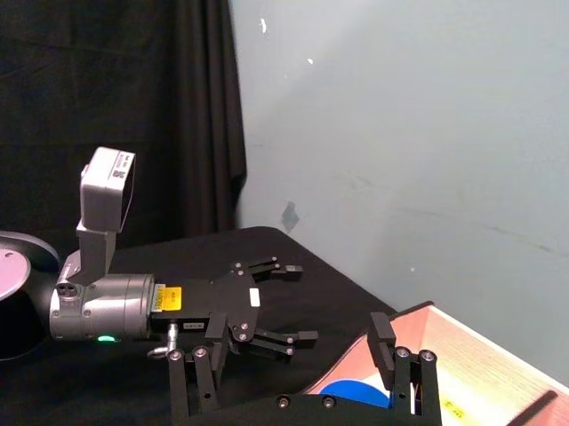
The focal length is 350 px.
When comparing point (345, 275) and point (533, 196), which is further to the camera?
point (345, 275)

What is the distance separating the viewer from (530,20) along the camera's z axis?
345mm

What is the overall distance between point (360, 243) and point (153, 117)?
572mm

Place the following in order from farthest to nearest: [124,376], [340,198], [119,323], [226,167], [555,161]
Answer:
1. [226,167]
2. [340,198]
3. [124,376]
4. [555,161]
5. [119,323]

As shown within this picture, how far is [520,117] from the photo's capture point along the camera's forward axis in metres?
0.365

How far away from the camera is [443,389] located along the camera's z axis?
302mm

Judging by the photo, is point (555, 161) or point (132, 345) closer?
point (555, 161)

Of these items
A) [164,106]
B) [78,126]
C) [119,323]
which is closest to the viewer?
[119,323]

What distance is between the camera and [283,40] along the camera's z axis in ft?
2.340

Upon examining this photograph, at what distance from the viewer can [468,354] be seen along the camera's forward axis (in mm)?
298

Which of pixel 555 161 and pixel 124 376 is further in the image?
pixel 124 376

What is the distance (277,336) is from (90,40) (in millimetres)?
729

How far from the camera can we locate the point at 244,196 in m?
0.999

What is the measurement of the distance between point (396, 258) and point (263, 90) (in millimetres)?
496

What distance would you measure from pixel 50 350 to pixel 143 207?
18.78 inches

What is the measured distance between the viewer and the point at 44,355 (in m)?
0.430

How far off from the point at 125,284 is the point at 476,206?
395mm

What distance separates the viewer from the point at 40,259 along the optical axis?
304 mm

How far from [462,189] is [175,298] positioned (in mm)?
358

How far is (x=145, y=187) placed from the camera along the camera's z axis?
0.865m

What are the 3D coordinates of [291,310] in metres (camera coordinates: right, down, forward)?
(0.014, 0.150, 0.541)

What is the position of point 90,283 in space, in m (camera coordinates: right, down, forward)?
(-0.147, 0.054, 0.267)

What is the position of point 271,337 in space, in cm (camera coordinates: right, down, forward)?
(-0.9, 10.9, 30.5)
